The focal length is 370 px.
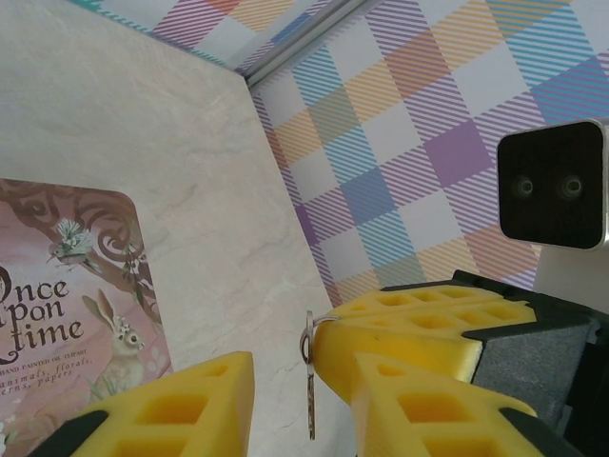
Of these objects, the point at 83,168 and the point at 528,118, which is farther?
the point at 528,118

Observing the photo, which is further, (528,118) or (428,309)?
(528,118)

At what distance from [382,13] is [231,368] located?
75.0cm

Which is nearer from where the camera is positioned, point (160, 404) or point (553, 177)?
point (160, 404)

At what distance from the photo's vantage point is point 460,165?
63.5cm

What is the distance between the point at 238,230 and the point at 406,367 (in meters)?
0.489

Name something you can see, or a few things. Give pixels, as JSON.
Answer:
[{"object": "key", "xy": [310, 390]}]

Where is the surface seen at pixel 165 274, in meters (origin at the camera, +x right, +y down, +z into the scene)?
(-0.150, 0.050, 0.418)

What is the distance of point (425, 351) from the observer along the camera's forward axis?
8.9 cm

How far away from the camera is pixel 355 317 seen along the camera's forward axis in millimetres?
105

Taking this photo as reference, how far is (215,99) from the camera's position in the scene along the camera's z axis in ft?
2.098

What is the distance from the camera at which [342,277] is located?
75.7 centimetres

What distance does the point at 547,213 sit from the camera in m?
0.134

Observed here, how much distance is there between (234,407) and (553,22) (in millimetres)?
712

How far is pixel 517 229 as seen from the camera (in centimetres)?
14.8

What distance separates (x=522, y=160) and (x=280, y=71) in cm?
71.8

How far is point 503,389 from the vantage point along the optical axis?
90 millimetres

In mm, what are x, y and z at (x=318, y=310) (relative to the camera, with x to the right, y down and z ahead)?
(33, 141, 649)
